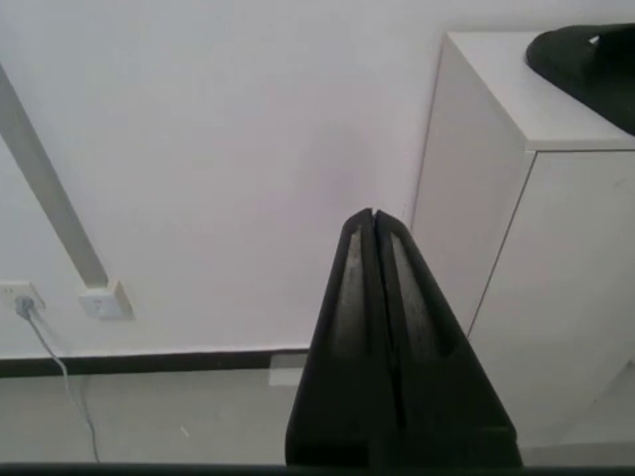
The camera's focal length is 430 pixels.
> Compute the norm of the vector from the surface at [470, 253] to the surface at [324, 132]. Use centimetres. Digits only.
24.7
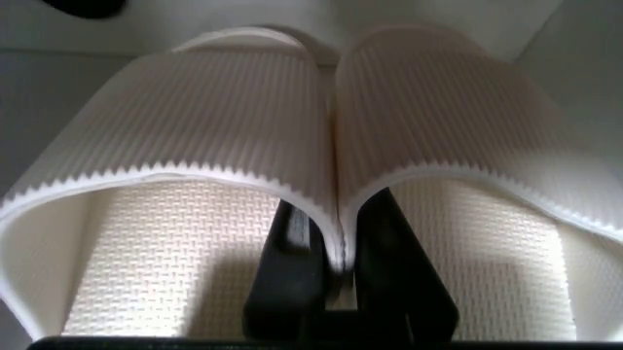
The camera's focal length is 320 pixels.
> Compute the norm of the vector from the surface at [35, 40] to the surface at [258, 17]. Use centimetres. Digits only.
16.6
